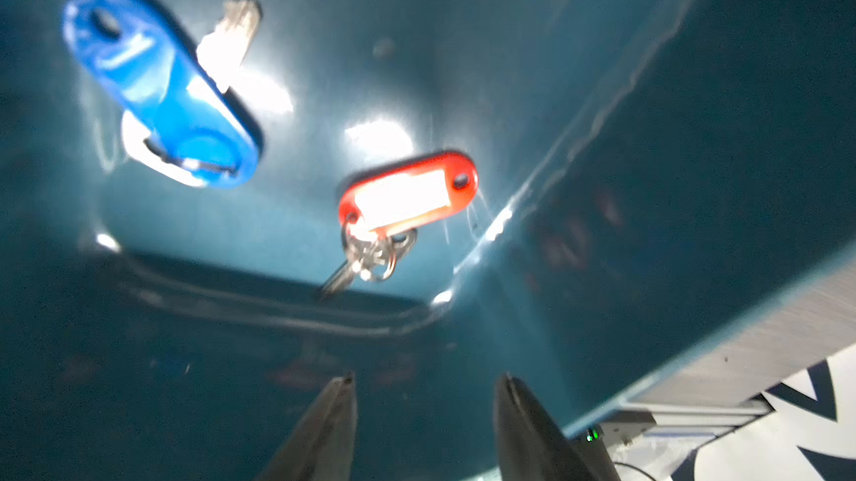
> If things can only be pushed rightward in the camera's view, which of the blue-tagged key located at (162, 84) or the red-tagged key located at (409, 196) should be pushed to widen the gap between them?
the red-tagged key
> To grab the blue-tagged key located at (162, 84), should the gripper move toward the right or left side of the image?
left
